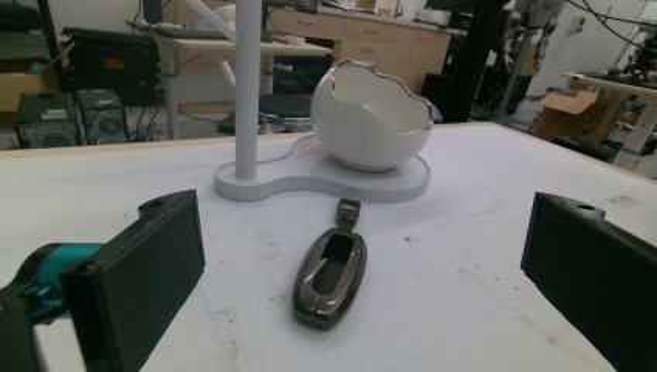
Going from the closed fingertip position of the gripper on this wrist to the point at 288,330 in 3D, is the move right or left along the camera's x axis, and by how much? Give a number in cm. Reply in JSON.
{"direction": "left", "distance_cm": 3.2}

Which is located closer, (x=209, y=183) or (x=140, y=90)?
(x=209, y=183)

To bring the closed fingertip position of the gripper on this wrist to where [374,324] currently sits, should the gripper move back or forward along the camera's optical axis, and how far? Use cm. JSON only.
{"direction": "forward", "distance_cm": 8.4}

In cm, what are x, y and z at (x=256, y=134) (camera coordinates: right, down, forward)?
(-6.5, -4.7, 31.0)

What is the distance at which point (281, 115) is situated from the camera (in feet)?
4.394

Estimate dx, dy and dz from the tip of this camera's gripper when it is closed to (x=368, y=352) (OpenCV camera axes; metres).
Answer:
(0.011, 0.083, 0.066)

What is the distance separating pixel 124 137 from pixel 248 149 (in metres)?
1.483

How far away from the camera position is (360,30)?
9.277 feet

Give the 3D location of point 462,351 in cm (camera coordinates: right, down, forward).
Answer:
(7.7, 9.4, 18.8)

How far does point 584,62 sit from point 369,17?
2.372m

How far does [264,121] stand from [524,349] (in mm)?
1231

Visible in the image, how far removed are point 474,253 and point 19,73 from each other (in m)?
2.505

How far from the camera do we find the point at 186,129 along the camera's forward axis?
83.58 inches

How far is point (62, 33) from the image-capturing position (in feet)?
7.366

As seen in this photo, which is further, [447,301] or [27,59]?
[27,59]

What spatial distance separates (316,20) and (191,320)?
110.58 inches

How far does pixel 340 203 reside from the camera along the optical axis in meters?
0.310

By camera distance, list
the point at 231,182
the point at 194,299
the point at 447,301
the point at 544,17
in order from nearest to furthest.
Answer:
1. the point at 194,299
2. the point at 447,301
3. the point at 231,182
4. the point at 544,17

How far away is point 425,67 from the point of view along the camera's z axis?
329.6cm

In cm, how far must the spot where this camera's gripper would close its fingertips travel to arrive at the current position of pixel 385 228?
19.1

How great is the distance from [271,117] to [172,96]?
0.702m

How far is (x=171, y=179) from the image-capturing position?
32.3 centimetres

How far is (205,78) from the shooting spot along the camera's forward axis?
1.911m

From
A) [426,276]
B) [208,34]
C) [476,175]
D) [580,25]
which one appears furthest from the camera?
[580,25]

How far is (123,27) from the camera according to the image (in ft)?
8.201

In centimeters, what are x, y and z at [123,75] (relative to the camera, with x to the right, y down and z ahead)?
(-145.5, -78.4, 237.5)
